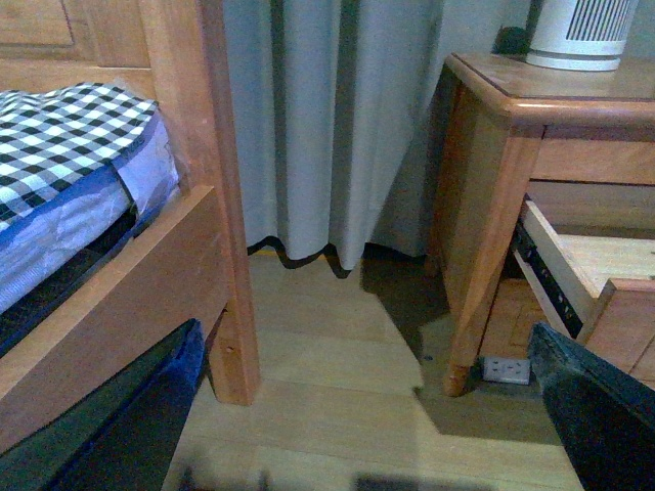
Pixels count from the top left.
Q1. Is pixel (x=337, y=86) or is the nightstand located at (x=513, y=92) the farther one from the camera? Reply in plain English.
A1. Comparing pixel (x=337, y=86) with the nightstand located at (x=513, y=92), the object at greater depth is pixel (x=337, y=86).

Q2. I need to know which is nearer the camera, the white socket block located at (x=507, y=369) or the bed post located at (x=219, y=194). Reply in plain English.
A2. Between the white socket block located at (x=507, y=369) and the bed post located at (x=219, y=194), the one that comes first in depth is the bed post.

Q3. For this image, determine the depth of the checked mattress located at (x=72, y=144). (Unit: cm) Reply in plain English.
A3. The checked mattress located at (x=72, y=144) has a depth from the camera of 31.5 cm.

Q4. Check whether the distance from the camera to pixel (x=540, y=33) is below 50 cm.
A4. No.

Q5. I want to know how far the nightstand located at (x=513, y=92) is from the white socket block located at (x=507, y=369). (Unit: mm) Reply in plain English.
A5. A string stretched from the nightstand located at (x=513, y=92) to the white socket block located at (x=507, y=369) would measure 475 mm.

